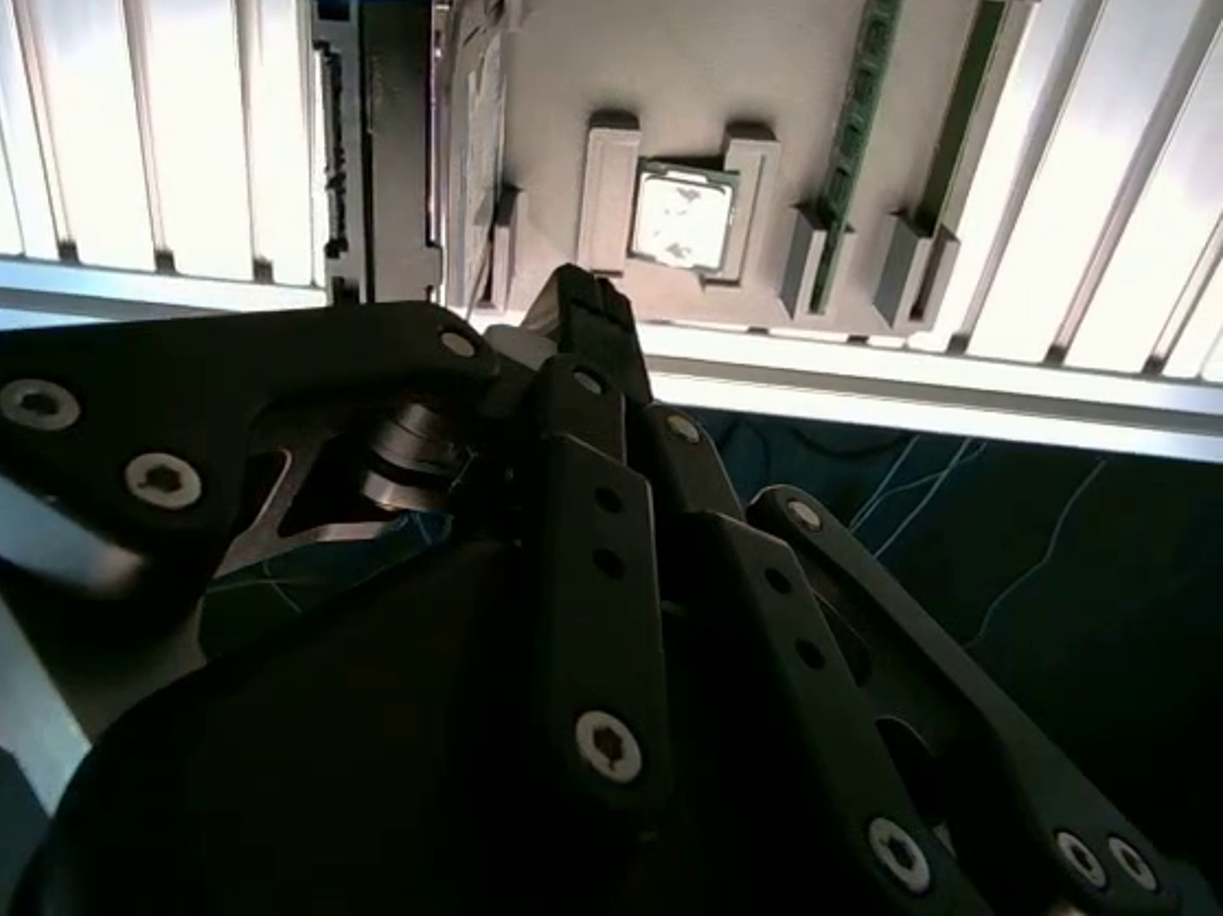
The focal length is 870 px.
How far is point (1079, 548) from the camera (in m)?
1.43
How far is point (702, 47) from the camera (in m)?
0.28
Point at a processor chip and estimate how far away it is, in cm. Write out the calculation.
Location: (684, 204)
Endpoints: (674, 265), (690, 167)
Span in pixels = sqrt((690 - 674)^2 + (265 - 167)^2) = 99 px
Physical span ≈ 3.5 cm
Distance from the camera = focal length * physical span / span in pixels = 870 * 3.5 / 99 = 30.8 cm
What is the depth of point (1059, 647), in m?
1.54
